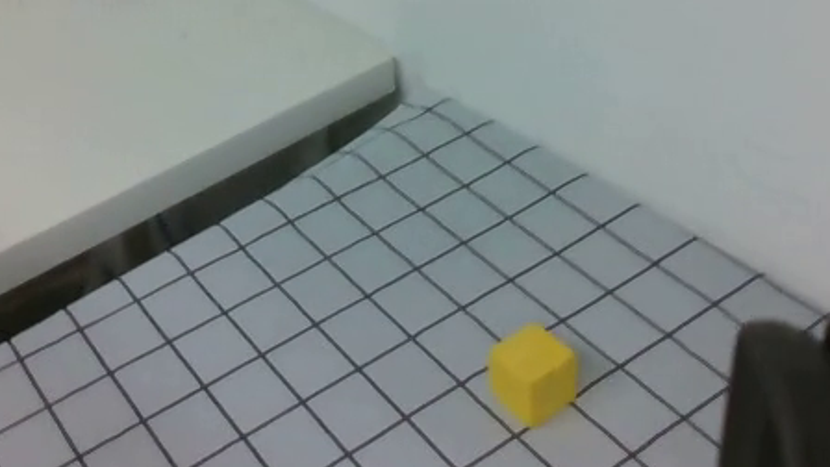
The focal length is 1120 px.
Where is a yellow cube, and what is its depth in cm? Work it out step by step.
Pixel: (534, 366)
Edge pixels: (501, 341), (564, 404)
Size in the image = sqrt((564 - 501)**2 + (404 - 341)**2) = 89 px
True size ~ 4.8 cm
Depth = focal length * true size / size in the image = 1120 * 4.8 / 89 = 60.4 cm
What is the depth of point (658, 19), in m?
0.672
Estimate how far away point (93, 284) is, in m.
0.804
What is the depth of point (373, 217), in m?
0.747
